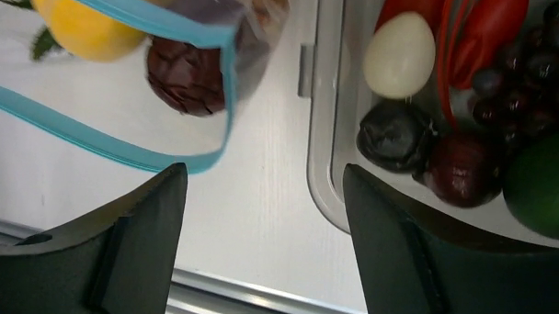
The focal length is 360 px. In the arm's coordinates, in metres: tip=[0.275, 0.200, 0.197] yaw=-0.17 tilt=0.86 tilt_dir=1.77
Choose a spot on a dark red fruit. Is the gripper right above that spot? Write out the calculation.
Dark red fruit: at (463, 168)
Going straight down, the gripper lands at: (323, 142)
Gap right in the picture ≈ 0.086 m
Gap up in the picture ≈ -0.017 m
Picture right, in the arm's axes = (cos(yaw), sin(yaw)) = (cos(-0.17), sin(-0.17)) = (0.986, -0.169)
Picture up, in the arm's axes = (-sin(yaw), cos(yaw)) = (0.169, 0.986)
Move = gap right · picture right + gap up · picture up = 0.086 · (0.986, -0.169) + (-0.017) · (0.169, 0.986) = (0.082, -0.031) m
New position = tip + move = (0.275, 0.200) + (0.082, -0.031) = (0.357, 0.169) m
Length of the move = √(0.082² + (-0.031)²) = 0.088 m
Lined up (within 0.02 m)? 0.088 ≥ 0.02, so no
